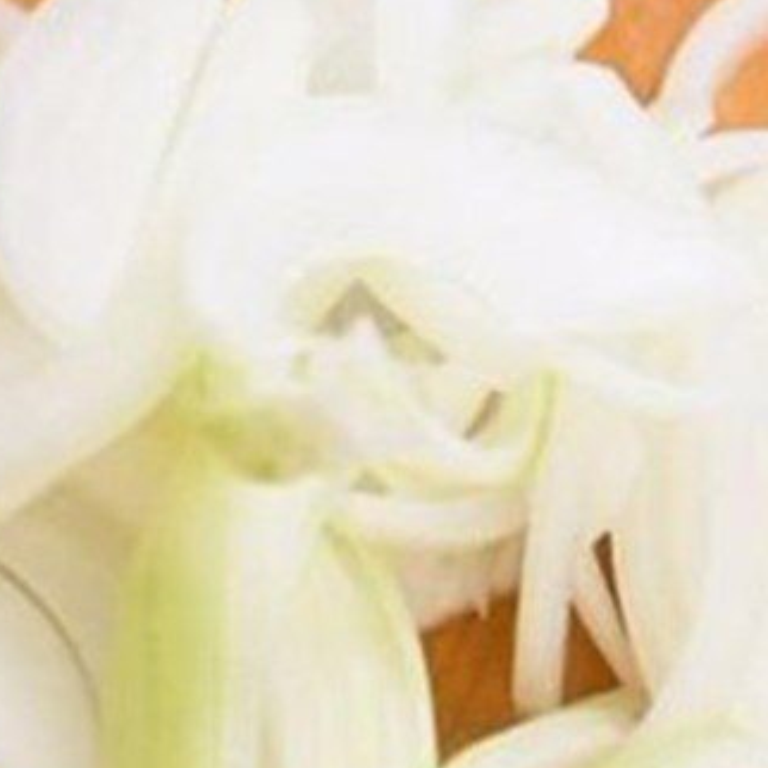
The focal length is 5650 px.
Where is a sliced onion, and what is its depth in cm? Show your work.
Position in the image: (444, 239)
Edges: (196, 220), (745, 268)
Size in the image = sqrt((745 - 196)^2 + (268 - 220)^2) = 551 px
Physical size: about 6.0 cm
Distance = focal length * physical size / size in the image = 5650 * 6.0 / 551 = 61.5 cm
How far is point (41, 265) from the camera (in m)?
0.611
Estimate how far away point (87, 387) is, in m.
0.608
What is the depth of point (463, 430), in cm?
62.2
